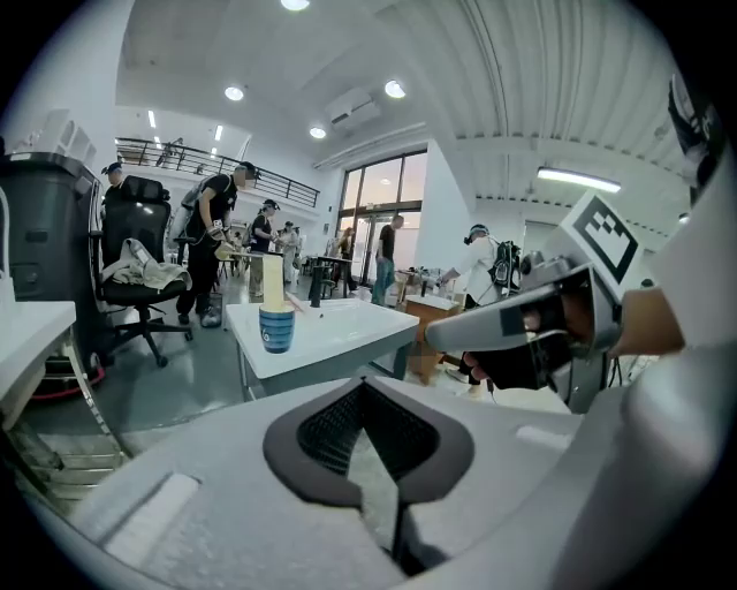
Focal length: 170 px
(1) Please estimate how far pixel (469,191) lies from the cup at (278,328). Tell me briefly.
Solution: They're about 3.72 m apart.
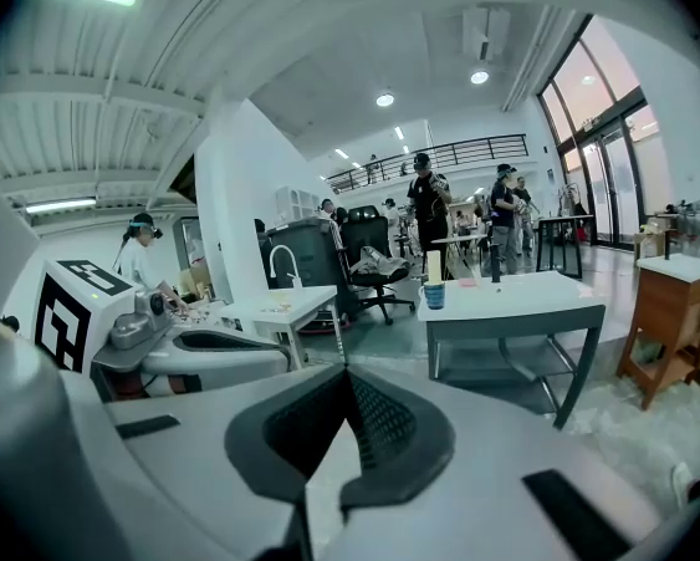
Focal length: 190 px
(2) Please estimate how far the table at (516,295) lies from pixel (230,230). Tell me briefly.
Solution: They're about 1.74 m apart.
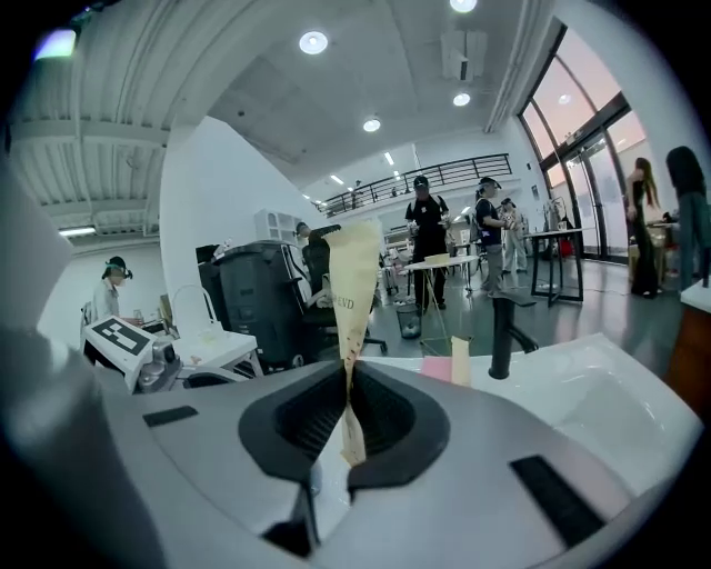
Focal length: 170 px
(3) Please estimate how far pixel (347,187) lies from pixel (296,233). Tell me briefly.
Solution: They're about 3.71 m apart.
